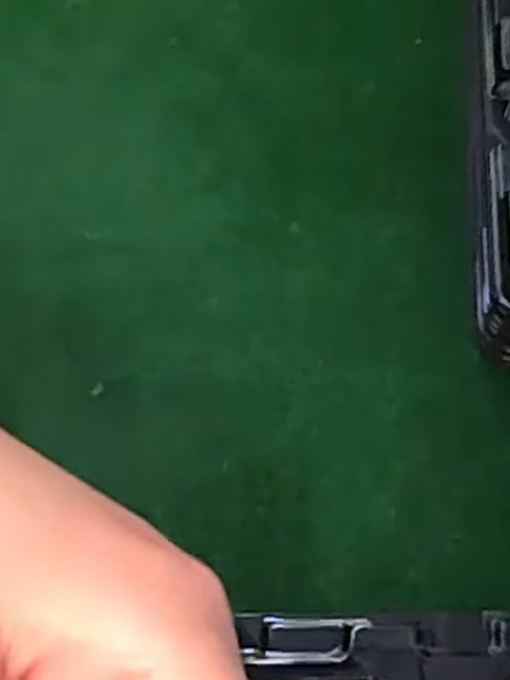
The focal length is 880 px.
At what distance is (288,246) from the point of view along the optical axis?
0.921 feet

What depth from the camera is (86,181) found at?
11.67 inches

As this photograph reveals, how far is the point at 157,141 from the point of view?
0.301 metres

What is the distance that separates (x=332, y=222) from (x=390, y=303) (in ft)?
0.116

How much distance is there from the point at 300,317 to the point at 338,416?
34mm

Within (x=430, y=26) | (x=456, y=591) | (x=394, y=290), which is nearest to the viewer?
(x=456, y=591)

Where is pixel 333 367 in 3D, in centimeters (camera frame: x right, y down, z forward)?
(2.4, 0.8, 26.0)

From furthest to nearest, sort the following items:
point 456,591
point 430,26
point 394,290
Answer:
point 430,26 → point 394,290 → point 456,591

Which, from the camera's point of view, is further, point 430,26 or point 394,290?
point 430,26

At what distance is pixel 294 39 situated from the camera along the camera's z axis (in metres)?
0.322

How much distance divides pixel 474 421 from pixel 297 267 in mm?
73

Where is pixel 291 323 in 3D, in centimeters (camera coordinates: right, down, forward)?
(1.2, -0.5, 26.8)

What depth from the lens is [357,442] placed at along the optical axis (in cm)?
25.0

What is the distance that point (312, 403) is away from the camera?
0.256 m

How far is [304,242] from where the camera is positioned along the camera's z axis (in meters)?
0.281

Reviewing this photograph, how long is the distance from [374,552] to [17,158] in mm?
173

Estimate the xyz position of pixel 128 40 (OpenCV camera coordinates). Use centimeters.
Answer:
(-4.3, -10.5, 32.4)

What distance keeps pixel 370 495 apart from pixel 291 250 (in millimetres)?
83

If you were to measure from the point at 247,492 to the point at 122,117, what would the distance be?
0.452ft

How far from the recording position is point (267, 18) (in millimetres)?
323

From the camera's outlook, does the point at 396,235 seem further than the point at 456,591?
Yes

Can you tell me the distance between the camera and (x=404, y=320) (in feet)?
0.871
